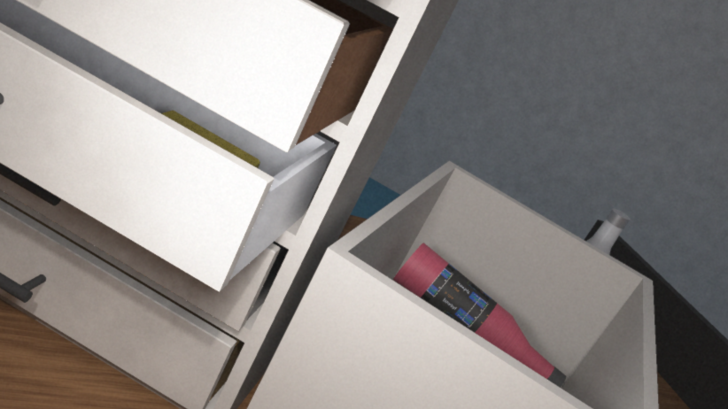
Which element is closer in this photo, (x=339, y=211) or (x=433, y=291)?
(x=339, y=211)

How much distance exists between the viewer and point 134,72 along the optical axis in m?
0.59

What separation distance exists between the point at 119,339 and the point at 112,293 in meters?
0.05

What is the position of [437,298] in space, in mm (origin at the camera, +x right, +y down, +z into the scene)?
(88, 112, 820)

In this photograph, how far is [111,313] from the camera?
0.62 metres

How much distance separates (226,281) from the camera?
0.45 m

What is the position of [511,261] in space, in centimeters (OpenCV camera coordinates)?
(19.6, 7.6, 91.8)

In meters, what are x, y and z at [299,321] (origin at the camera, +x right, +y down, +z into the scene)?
(-0.056, 0.102, 0.597)

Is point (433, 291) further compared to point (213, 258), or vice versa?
point (433, 291)

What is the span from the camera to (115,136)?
43.5 centimetres

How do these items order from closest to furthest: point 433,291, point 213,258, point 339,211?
point 213,258, point 339,211, point 433,291

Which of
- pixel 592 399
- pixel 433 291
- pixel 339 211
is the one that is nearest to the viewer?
pixel 339 211

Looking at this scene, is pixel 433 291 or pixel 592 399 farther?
pixel 433 291

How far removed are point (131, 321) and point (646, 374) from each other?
1.538 ft

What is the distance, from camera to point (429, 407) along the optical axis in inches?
22.47

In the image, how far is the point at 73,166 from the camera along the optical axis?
45.0cm

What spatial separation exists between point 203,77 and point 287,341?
0.27 metres

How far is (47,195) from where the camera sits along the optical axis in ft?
1.83

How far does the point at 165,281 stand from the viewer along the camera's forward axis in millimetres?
596

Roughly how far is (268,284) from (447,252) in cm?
38.4

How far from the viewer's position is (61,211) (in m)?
0.60

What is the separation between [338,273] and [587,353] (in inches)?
19.02

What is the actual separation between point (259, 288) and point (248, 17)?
24.8 cm
